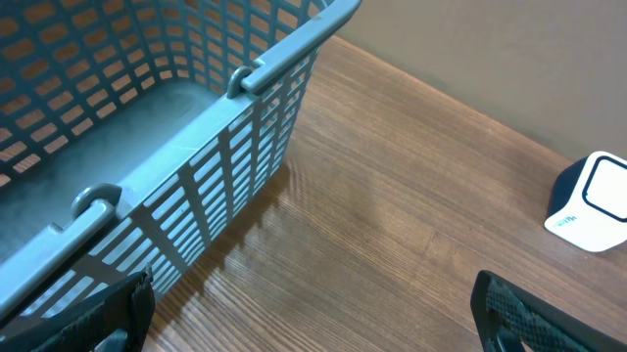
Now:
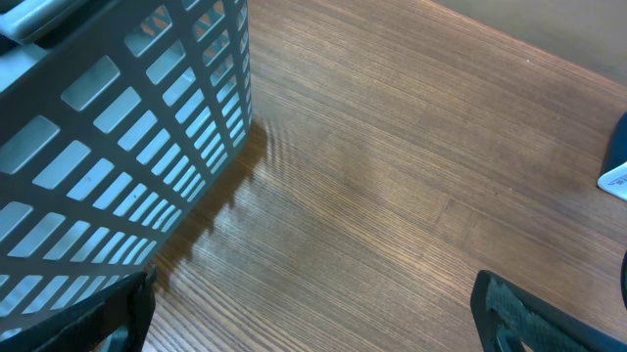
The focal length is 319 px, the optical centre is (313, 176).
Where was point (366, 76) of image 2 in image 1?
[369, 131]
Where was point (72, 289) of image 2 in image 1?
[160, 271]
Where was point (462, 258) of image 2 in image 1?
[447, 279]
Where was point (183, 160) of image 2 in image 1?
[247, 179]
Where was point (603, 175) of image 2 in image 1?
[548, 219]
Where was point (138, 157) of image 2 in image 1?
[234, 170]
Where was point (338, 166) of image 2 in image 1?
[347, 199]
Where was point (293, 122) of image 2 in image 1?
[311, 162]
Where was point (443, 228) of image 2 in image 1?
[431, 254]
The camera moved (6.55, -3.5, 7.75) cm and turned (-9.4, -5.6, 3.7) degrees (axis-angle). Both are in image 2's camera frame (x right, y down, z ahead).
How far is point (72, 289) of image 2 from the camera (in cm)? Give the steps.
Same point in image 1: (160, 271)
Lens distortion: small
Corrected for the turn = (160, 271) rotated by (9.4, 5.6, -3.7) degrees = (206, 222)
Parallax in x = 206 - 72 = 134 px
Pixels from centre = 206 - 313 = -107 px
Depth = (focal length · move right - pixels from centre · move ahead) / parallax = (319 · 6.55 - (-107) · 7.75) / 134 = (2089.45 - (-829.25)) / 134 = 2918.7 / 134 = 21.8 cm
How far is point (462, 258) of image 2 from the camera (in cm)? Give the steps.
Same point in image 1: (447, 279)
Lens distortion: small
Corrected for the turn = (447, 279) rotated by (9.4, 5.6, -3.7) degrees = (484, 217)
Parallax in y = 217 - 258 = -41 px
Pixels from centre = 217 - 176 = 41 px
Depth = (focal length · move down - pixels from centre · move ahead) / parallax = (319 · (-3.5) - 41 · 7.75) / (-41) = (-1116.5 - 317.75) / (-41) = -1434.25 / (-41) = 35.0 cm
